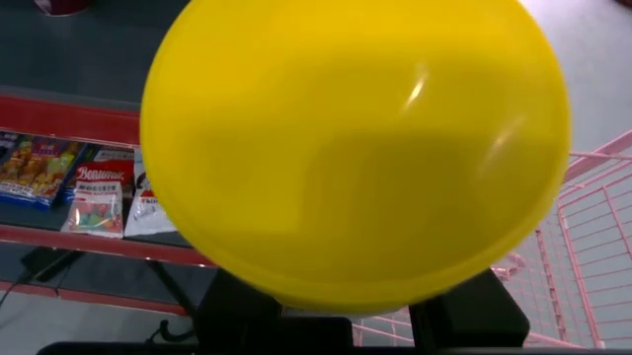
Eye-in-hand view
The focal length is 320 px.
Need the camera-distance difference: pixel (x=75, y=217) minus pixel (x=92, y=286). approximately -32.7 cm
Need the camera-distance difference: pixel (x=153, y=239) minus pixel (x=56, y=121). approximately 35.4 cm
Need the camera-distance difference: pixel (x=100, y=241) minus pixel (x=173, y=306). approximately -31.9 cm
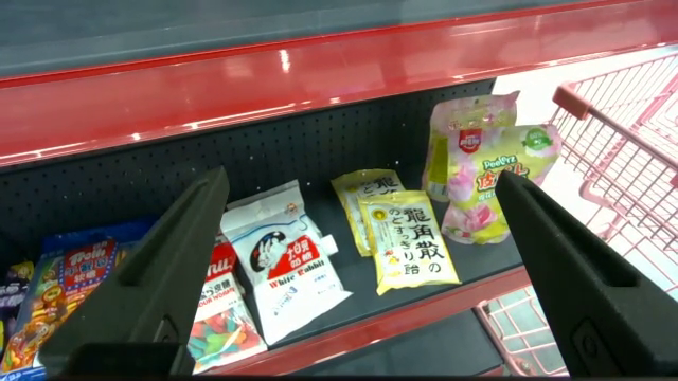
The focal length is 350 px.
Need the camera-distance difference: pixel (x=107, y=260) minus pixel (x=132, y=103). approximately 36.0 cm
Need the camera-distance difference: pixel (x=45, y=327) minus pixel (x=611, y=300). approximately 39.6 cm
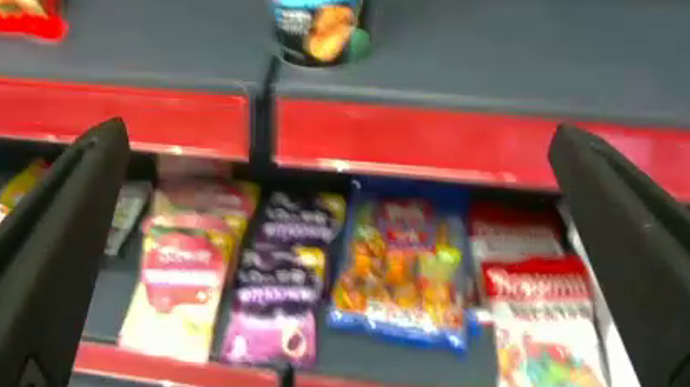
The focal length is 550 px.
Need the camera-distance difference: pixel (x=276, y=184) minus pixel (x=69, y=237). approximately 70.8 cm
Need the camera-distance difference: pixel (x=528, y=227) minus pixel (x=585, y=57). approximately 38.9 cm
